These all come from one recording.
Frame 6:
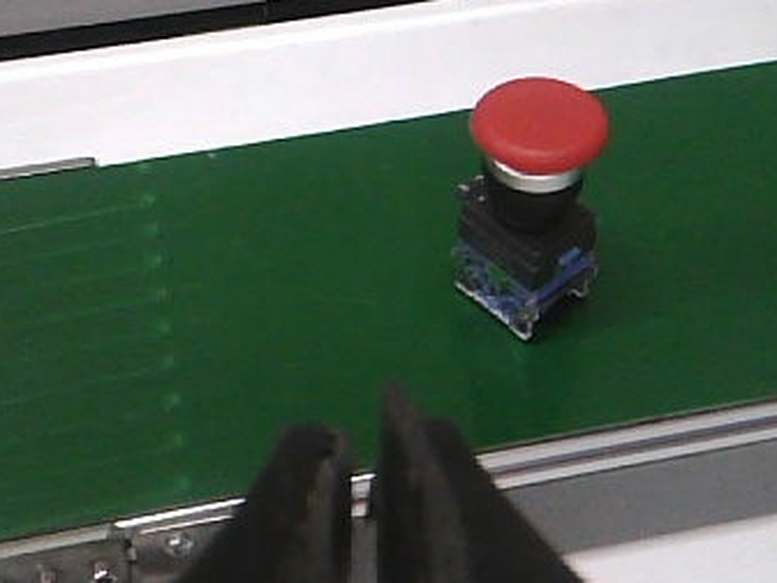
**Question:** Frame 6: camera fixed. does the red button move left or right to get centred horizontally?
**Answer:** left

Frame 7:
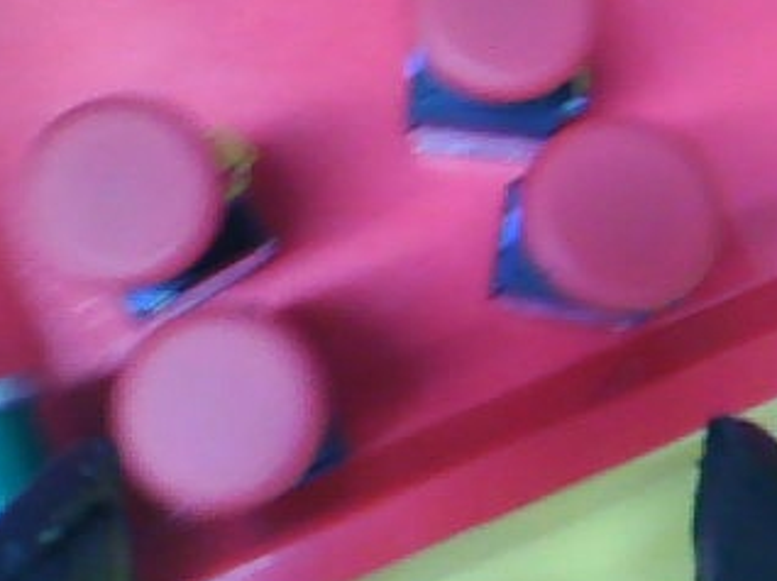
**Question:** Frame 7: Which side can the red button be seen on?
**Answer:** left

